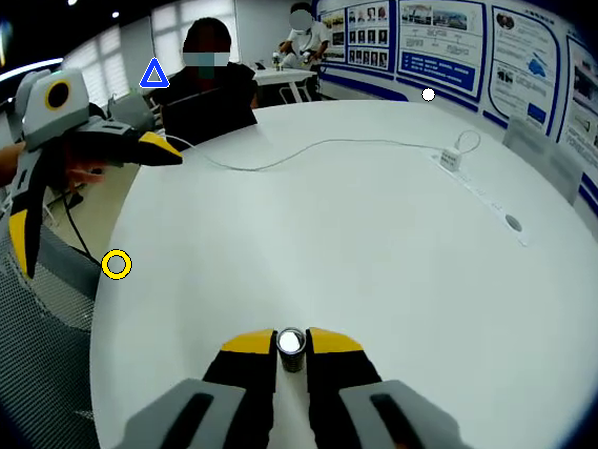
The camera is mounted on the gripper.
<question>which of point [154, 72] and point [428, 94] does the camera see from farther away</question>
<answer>point [154, 72]</answer>
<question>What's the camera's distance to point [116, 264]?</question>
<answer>20 cm</answer>
